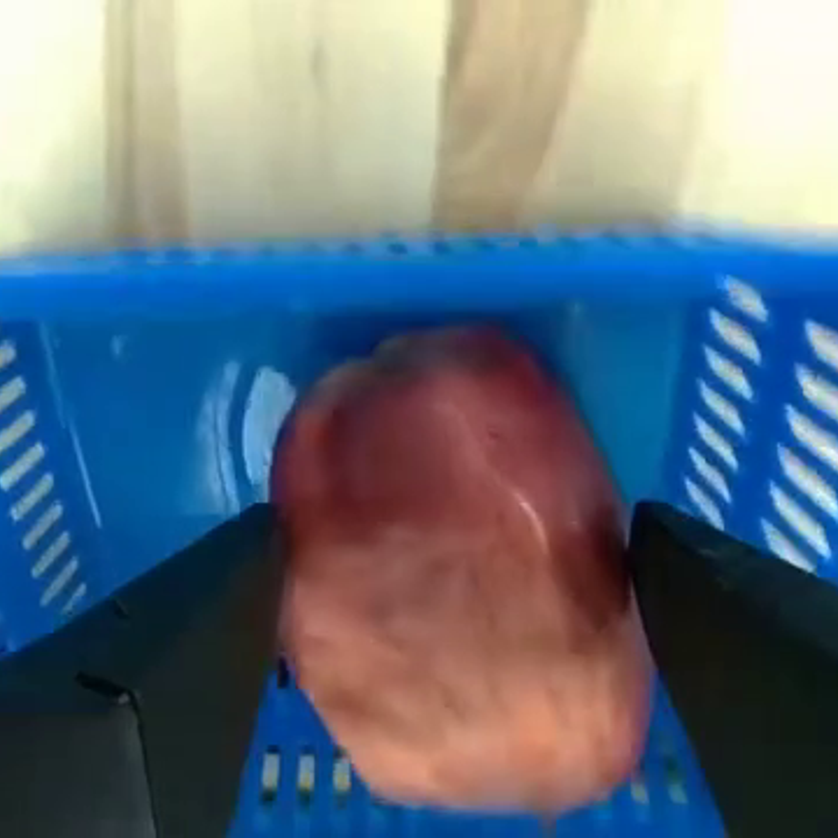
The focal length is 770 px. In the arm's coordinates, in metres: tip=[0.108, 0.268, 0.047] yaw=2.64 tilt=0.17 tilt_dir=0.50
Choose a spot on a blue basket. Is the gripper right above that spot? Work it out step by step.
Blue basket: at (12, 399)
Spot straight below the gripper: (477, 548)
Gap right in the picture ≈ -0.094 m
Gap up in the picture ≈ -0.003 m
Picture right, in the arm's axes = (cos(yaw), sin(yaw)) = (cos(2.64), sin(2.64)) = (-0.877, 0.481)
Picture up, in the arm's axes = (-sin(yaw), cos(yaw)) = (-0.481, -0.877)
Move = gap right · picture right + gap up · picture up = -0.094 · (-0.877, 0.481) + (-0.003) · (-0.481, -0.877) = (0.084, -0.043) m
Target = tip + move = (0.108, 0.268) + (0.084, -0.043) = (0.192, 0.225) m
Distance to move = √(0.084² + (-0.043)²) = 0.094 m
Lined up (within 0.02 m)? 0.094 ≥ 0.02, so no
